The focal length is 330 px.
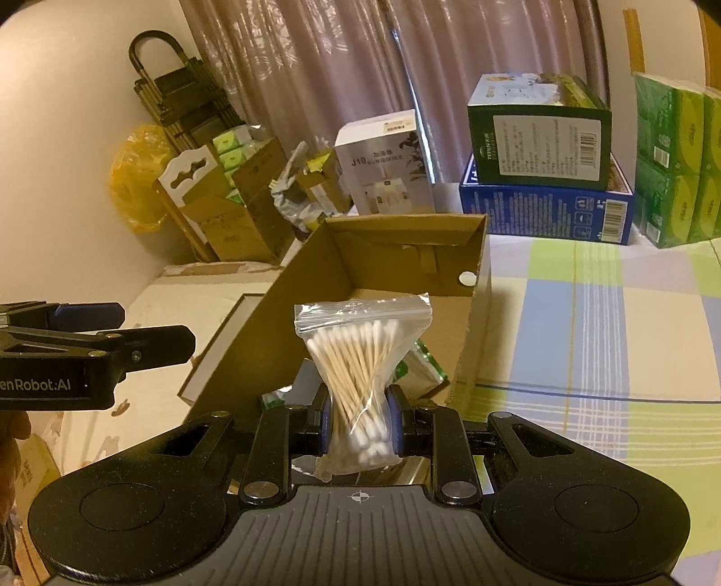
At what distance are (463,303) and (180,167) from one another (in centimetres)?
134.3

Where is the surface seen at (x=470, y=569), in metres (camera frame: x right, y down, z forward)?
(0.016, 0.038, 0.037)

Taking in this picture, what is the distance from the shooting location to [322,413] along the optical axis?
10.4cm

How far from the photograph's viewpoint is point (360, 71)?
48.69 inches

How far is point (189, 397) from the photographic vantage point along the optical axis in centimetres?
70.4

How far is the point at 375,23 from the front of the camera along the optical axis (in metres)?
1.004

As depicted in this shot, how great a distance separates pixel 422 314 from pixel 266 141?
4.382 feet

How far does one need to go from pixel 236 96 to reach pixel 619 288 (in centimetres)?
195.9

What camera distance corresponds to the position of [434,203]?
1.792ft

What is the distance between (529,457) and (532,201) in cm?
47.4

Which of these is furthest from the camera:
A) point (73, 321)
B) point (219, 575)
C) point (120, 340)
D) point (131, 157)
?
point (131, 157)

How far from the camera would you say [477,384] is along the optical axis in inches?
13.85

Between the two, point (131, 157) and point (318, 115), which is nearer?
point (131, 157)

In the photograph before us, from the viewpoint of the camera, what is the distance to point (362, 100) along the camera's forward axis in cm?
135.1

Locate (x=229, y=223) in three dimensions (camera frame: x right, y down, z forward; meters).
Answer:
(-0.469, -0.318, 1.130)

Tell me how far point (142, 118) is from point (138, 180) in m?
0.446

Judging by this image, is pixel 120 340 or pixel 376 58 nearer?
pixel 120 340

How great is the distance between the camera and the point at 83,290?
113.5 cm

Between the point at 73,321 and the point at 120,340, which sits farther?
the point at 73,321

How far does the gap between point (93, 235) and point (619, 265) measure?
1.768 metres

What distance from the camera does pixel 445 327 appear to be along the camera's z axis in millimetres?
415

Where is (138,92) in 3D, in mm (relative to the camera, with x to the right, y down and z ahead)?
(-1090, -1081, 1124)

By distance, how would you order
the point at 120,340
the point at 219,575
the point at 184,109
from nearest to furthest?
the point at 219,575
the point at 120,340
the point at 184,109
